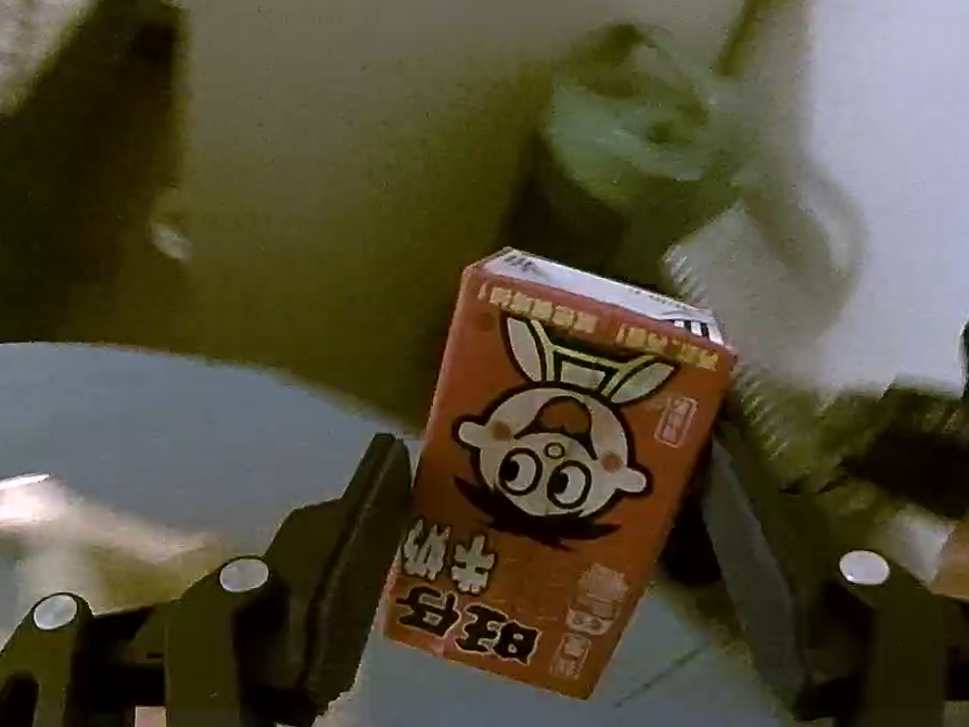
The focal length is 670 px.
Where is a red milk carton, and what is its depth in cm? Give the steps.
Location: (570, 413)
Edge pixels: (422, 436), (677, 518)
Size in the image = sqrt((677 - 422)**2 + (518 - 436)**2) = 268 px
Actual size ~ 4.4 cm
Distance = focal length * actual size / size in the image = 670 * 4.4 / 268 = 11.0 cm
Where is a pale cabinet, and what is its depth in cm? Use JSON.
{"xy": [407, 77], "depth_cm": 61.0}
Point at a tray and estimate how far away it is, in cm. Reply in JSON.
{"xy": [244, 406], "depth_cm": 26.1}
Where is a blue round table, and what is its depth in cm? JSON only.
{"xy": [27, 413], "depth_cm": 21.1}
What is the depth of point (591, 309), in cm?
10.1
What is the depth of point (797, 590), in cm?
7.7
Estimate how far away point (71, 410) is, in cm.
22.3
